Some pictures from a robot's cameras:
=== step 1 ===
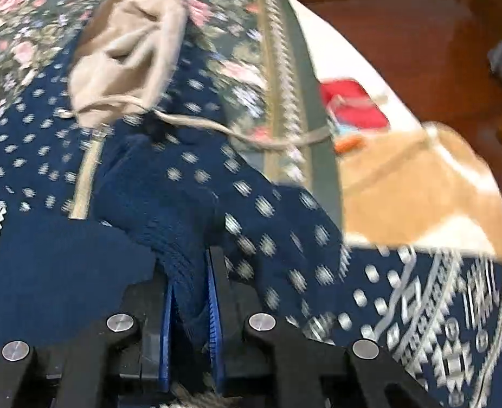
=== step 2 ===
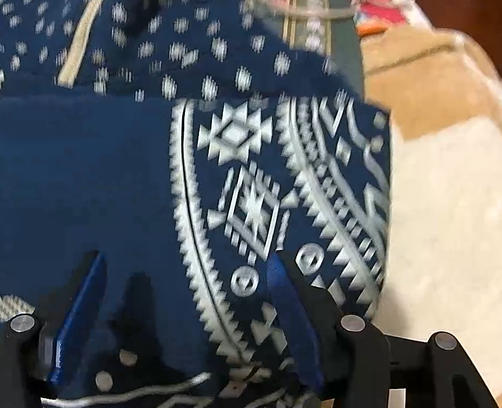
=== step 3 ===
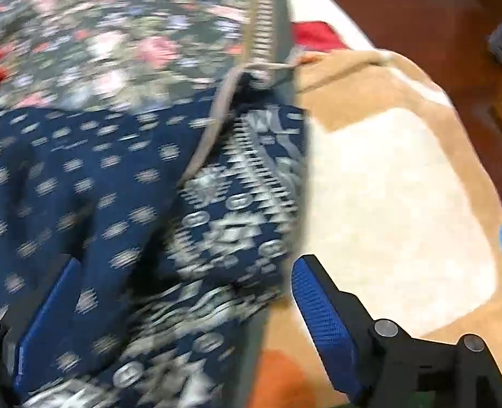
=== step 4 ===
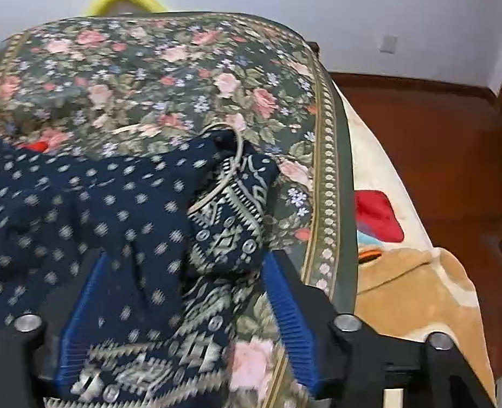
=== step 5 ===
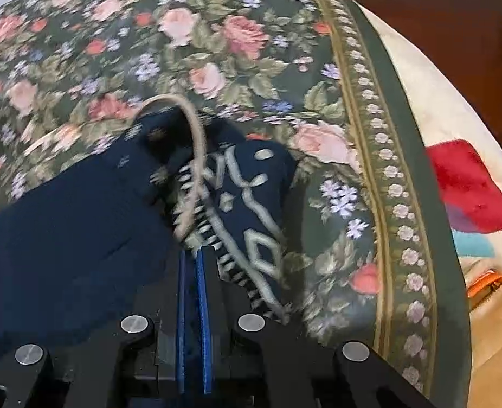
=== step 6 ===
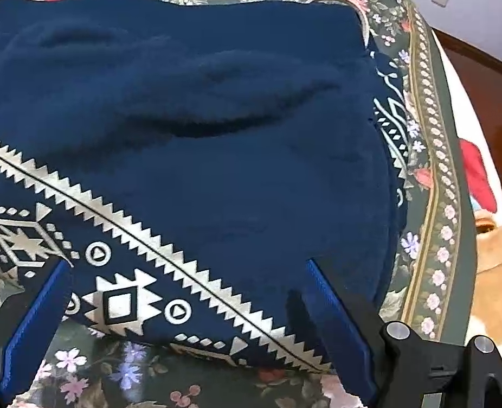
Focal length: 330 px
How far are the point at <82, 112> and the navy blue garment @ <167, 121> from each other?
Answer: Approximately 1.7 inches
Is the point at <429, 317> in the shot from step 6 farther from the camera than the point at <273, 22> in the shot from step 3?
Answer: No
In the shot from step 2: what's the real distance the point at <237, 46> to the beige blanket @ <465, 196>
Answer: Approximately 7.0 inches
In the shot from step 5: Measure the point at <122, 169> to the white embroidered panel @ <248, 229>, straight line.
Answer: Approximately 2.8 inches
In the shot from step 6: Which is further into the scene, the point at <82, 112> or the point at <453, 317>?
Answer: The point at <453, 317>
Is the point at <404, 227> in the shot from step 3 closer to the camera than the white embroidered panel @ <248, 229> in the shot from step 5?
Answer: No
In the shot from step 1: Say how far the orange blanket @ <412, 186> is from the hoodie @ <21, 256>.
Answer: Approximately 13.0 inches
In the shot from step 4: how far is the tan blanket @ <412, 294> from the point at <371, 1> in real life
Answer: Approximately 56.8 inches
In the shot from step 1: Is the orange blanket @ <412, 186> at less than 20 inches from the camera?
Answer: Yes
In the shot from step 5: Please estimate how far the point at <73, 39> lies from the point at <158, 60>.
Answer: Approximately 7.1 inches
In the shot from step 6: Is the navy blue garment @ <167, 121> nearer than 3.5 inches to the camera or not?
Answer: No
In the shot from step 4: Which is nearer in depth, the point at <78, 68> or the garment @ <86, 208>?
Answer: The garment @ <86, 208>
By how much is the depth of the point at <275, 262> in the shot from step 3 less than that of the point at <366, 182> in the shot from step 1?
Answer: 3.2 inches
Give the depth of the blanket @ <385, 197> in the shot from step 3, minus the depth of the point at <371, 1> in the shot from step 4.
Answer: -40.7 inches
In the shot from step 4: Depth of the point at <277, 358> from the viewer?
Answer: Approximately 11.3 inches
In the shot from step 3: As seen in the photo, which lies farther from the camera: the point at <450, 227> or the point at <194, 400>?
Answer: The point at <450, 227>
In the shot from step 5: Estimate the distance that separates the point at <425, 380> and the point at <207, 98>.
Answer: Approximately 11.6 inches
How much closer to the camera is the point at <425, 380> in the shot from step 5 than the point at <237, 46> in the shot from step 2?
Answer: 2.1 inches
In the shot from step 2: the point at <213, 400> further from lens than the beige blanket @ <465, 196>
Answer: No
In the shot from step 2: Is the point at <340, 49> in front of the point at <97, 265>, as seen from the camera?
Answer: No
